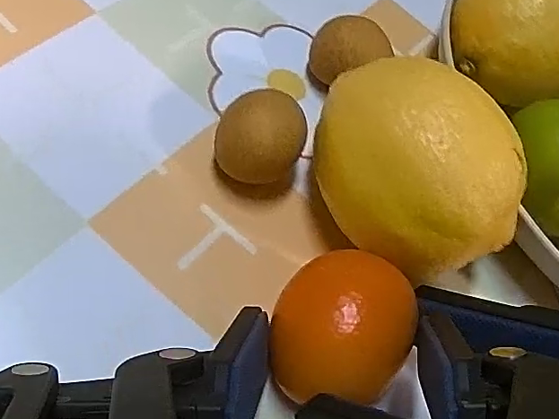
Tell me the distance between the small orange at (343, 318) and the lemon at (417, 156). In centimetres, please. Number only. 4.5
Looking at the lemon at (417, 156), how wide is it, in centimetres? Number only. 5.4
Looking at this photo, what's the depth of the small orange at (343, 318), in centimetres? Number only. 14.6
